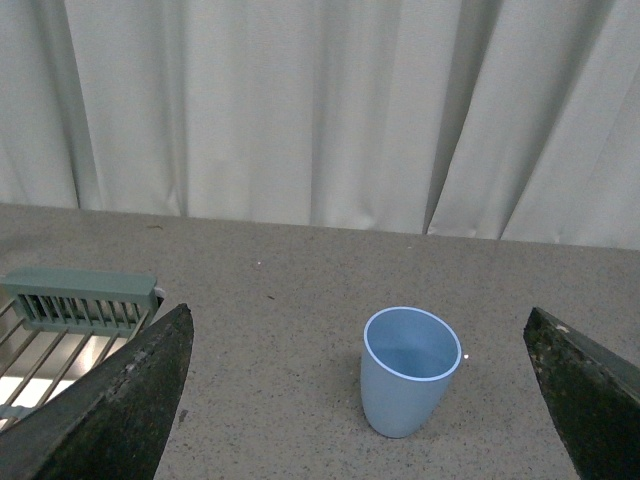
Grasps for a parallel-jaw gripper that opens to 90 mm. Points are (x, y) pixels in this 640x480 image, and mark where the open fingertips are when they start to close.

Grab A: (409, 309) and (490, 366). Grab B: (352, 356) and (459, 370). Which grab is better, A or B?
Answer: B

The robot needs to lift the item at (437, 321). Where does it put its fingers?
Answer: [[355, 344], [459, 381]]

